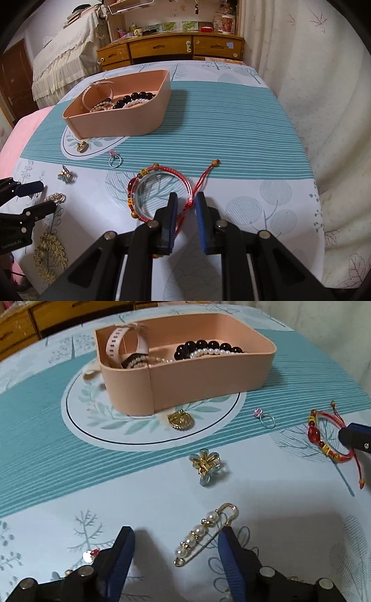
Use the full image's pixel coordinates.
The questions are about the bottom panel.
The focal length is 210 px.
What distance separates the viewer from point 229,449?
0.16 meters

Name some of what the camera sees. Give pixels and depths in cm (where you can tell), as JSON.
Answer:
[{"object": "round gold brooch", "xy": [180, 420], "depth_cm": 17.1}, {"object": "pink box", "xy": [208, 386], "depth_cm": 18.1}, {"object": "bracelet", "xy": [313, 434]}, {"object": "flower clip", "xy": [204, 463], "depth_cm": 13.7}]

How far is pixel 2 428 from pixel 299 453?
1.072ft

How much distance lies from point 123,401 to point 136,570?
0.13 meters

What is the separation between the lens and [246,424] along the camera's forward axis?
0.582 ft

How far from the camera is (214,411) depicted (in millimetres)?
185

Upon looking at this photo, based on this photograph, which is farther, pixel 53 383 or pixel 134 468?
pixel 53 383

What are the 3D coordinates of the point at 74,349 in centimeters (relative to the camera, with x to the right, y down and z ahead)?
(-17.8, -17.7, 27.9)

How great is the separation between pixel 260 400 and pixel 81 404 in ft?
0.60

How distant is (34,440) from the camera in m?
0.17

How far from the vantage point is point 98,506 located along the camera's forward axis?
0.13 m

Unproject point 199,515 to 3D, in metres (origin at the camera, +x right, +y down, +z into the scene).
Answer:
(0.009, 0.042, 0.130)

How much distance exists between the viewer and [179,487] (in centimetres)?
14.1

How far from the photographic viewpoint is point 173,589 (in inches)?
4.02

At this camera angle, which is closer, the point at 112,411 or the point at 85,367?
the point at 112,411

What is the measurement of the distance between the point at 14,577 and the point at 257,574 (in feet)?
0.54

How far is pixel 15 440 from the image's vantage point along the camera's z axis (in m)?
0.17

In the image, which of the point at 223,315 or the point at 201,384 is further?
the point at 223,315
